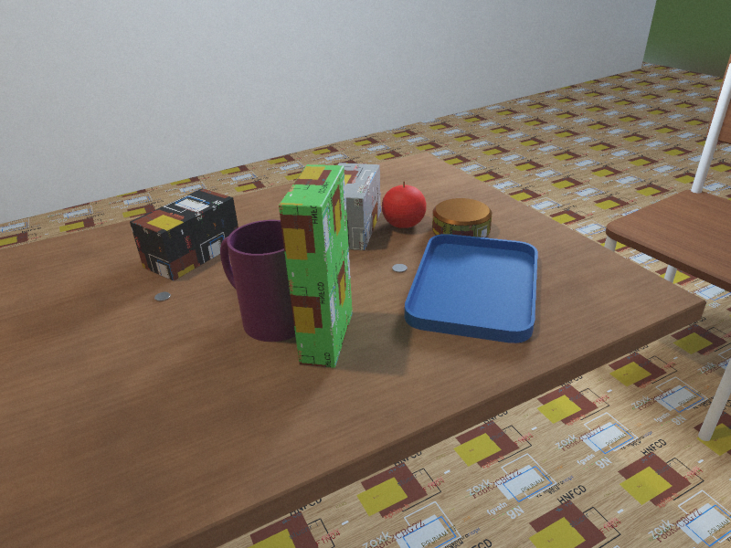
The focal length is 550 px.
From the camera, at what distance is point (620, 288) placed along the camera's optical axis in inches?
26.63

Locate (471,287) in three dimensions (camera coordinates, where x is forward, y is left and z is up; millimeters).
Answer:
(684, -131, -16)

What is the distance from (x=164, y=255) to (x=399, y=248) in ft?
1.029

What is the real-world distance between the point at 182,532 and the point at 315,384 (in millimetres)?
182

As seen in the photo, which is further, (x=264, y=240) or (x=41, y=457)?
(x=264, y=240)

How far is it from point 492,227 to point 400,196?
0.148 meters

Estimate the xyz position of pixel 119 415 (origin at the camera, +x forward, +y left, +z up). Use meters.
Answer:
(0.526, 0.235, -0.135)

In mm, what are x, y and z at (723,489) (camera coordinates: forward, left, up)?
(1309, -851, -512)

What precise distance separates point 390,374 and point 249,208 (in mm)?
456

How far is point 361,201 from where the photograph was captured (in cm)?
73.4

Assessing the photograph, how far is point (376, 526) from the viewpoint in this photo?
1259mm

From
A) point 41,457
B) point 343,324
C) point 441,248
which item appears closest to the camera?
point 41,457

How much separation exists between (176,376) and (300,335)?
137 mm

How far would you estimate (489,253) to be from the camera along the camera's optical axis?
75.1 cm

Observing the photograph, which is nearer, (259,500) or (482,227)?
(259,500)

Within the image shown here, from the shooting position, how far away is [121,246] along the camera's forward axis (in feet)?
2.662

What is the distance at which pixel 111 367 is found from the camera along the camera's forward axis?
23.01 inches

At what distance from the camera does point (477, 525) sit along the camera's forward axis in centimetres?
125.2

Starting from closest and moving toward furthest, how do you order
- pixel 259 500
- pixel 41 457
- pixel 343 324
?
pixel 259 500 < pixel 41 457 < pixel 343 324

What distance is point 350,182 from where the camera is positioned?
2.557 feet

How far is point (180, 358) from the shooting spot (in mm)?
593

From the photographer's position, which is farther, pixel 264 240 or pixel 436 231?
pixel 436 231

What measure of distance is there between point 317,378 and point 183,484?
0.160 m
